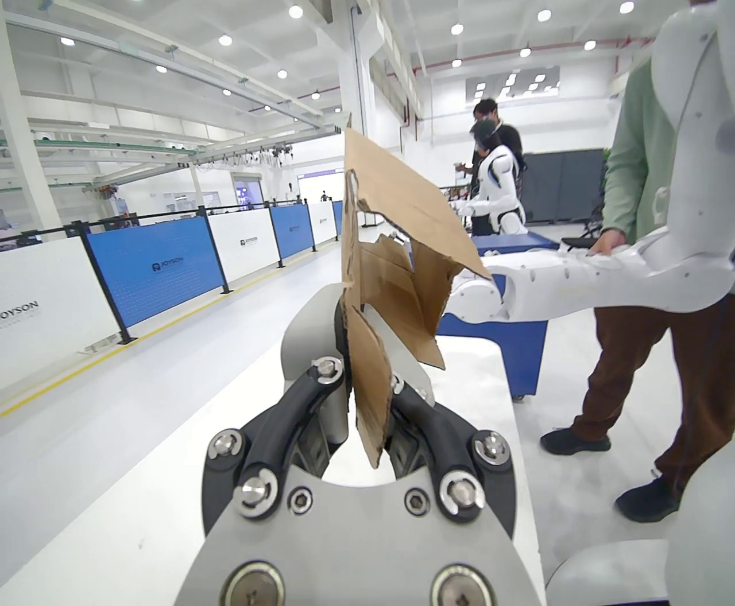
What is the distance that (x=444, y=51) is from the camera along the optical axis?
5190mm

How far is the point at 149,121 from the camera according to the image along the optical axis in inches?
191.50

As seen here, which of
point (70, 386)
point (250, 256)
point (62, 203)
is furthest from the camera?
point (62, 203)

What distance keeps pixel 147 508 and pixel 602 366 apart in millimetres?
1252

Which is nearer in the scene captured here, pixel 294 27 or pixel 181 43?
pixel 181 43

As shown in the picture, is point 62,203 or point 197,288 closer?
point 197,288

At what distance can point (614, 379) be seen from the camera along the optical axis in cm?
86.7

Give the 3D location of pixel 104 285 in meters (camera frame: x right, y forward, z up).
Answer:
(-2.223, 2.312, 0.205)

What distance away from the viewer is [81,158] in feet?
14.233

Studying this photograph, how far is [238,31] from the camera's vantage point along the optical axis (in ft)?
12.570

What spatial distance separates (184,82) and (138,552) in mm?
6709

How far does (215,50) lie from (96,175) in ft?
9.966

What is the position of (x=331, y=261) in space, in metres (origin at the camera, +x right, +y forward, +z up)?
(-0.434, 4.612, 0.781)

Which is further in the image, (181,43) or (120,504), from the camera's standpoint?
(181,43)

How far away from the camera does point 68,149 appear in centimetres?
415.2

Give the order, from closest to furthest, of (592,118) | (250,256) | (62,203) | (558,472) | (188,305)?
(558,472) < (188,305) < (250,256) < (62,203) < (592,118)

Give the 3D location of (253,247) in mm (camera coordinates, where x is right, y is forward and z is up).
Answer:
(-1522, 4019, 898)

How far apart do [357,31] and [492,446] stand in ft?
19.695

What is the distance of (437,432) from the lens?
7.2 cm

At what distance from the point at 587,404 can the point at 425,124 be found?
7.372m

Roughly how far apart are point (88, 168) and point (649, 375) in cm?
779.1

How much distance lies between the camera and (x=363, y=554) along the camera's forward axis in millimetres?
51

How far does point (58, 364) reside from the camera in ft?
6.739
